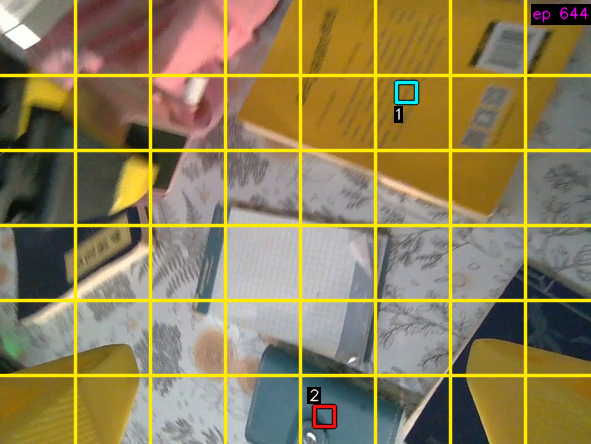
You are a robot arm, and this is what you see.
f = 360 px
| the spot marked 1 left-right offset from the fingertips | Right by 77 mm |
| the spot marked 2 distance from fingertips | 179 mm |
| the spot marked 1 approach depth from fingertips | 198 mm |
